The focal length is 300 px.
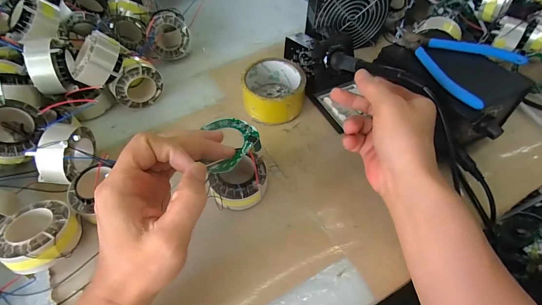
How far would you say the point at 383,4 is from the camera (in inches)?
17.90

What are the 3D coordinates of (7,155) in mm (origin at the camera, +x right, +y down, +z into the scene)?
(-278, 3, 319)

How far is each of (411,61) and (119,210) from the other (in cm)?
35.1

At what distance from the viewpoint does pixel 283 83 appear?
457 millimetres

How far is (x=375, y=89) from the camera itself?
295 mm

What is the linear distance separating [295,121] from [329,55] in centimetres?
9.7

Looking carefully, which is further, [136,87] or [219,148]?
[136,87]

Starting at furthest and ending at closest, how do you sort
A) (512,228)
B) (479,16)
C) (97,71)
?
(512,228) → (479,16) → (97,71)

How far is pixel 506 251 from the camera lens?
2.233 ft

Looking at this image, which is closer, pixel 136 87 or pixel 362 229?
pixel 362 229

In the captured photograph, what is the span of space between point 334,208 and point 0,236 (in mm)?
329

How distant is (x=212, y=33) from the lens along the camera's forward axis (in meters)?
0.548

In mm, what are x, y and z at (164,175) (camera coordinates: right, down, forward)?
(-89, 19, 253)

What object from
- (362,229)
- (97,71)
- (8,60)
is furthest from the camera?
(8,60)

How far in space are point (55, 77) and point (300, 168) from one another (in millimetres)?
312

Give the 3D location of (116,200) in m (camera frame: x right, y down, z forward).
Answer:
(-0.101, 0.032, 0.199)

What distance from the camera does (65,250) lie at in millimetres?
293

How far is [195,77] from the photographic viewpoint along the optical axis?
48.2 cm

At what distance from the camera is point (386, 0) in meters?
0.450

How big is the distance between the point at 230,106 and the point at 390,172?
0.806 ft

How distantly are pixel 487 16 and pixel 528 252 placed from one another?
506 mm

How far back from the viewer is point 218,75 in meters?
0.482

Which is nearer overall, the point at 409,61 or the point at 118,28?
the point at 409,61
